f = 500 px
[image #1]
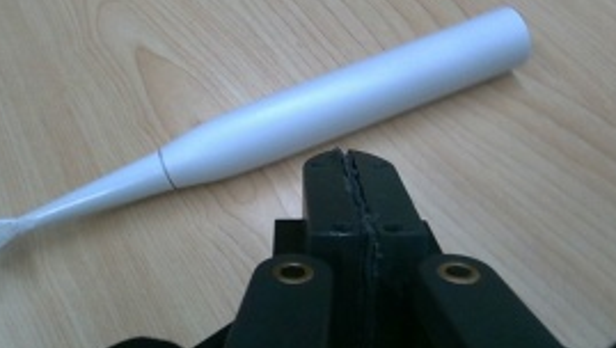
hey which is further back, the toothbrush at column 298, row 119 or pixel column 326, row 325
toothbrush at column 298, row 119

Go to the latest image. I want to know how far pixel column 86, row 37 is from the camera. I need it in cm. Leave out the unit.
24.1

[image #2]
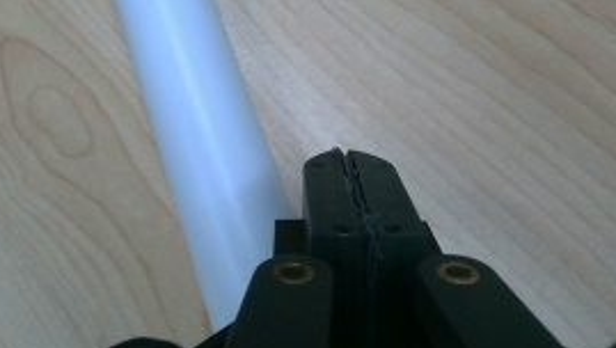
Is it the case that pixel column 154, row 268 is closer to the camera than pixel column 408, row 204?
nope

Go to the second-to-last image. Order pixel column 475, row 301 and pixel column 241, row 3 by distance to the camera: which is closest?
pixel column 475, row 301

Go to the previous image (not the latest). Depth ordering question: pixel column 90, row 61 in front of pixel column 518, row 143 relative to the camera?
nope

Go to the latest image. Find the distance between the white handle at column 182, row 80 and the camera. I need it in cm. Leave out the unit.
12.3

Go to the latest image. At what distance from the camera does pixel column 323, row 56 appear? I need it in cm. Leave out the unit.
13.8

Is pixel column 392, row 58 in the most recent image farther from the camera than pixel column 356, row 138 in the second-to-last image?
nope

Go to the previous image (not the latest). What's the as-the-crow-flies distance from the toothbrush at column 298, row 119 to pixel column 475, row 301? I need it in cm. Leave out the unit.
12.9

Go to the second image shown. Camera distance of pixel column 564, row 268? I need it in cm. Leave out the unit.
12.4

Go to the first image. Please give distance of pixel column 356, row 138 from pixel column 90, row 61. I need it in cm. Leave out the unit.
13.3

